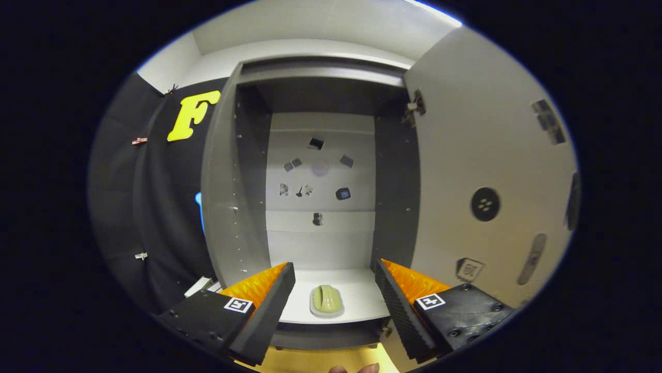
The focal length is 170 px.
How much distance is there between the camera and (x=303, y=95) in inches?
13.48

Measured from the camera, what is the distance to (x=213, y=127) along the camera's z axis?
198mm

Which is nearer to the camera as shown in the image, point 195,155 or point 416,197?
point 416,197

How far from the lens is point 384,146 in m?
0.46

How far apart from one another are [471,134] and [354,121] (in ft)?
1.44

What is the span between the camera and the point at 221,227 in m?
0.24

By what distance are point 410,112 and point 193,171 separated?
2.277 ft

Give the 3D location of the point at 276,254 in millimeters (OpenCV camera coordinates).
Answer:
(-194, 229, 503)

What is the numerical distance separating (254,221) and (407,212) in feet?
1.21

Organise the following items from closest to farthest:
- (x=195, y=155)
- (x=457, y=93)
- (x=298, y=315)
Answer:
(x=457, y=93) < (x=298, y=315) < (x=195, y=155)

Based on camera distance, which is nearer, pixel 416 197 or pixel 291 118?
pixel 416 197

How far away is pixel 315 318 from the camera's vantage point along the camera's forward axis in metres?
0.27

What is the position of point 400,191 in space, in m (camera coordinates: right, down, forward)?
(0.148, -0.005, 0.365)

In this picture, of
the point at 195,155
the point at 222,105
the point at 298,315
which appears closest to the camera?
the point at 222,105

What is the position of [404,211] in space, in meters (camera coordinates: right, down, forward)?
(0.148, 0.044, 0.341)

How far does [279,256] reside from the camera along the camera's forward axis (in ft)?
1.65

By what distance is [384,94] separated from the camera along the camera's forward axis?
0.32m

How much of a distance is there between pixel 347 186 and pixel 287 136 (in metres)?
0.27

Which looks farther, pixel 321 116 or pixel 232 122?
pixel 321 116

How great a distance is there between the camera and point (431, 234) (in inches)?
9.43

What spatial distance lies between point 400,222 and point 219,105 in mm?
450

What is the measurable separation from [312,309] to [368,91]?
0.58 meters

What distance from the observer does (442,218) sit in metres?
0.21
